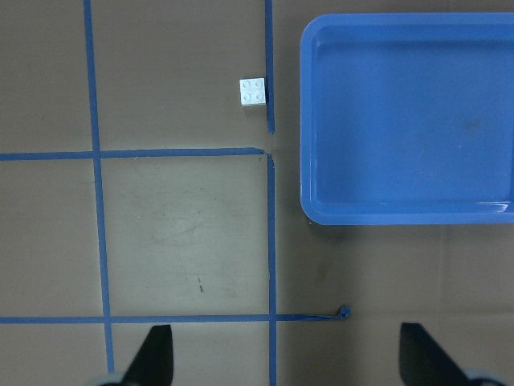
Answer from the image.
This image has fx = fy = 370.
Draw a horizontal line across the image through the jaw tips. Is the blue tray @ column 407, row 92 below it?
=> No.
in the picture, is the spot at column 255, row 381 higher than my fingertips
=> No.
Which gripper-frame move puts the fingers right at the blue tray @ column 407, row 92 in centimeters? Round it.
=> Right 19 centimeters; up 16 centimeters; forward 36 centimeters.
